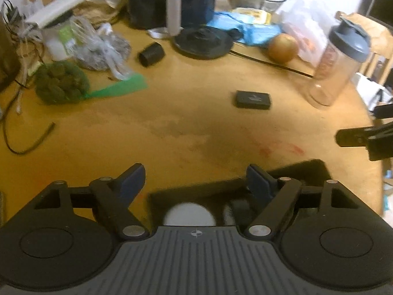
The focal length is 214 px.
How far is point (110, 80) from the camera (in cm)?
39.6
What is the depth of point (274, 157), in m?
0.315
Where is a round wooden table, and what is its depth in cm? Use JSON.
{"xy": [184, 114], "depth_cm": 35.5}
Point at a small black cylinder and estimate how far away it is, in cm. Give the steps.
Pixel: (152, 53)
Edges: (139, 62), (162, 47)
Size in the image = √((162 - 139)² + (62 - 47)²) = 27 px
Real size ≈ 5.6 cm
Depth = focal length · real size / size in the image = 214 · 5.6 / 27 = 44.4 cm
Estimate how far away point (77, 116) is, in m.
0.336
